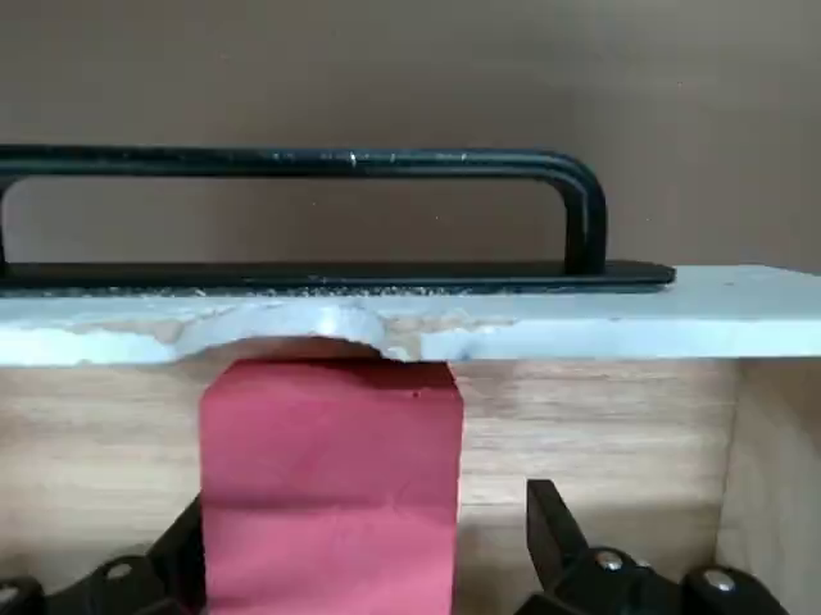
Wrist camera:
Find how much the red bag at pixel (330, 479) is above or below the end effector axis, per the wrist camera. Report lengths in meters.
Answer: 0.022 up
How far is the red bag at pixel (330, 479) laterally from where the fingertips are? Report lengths in meters.
Answer: 0.010 to the left
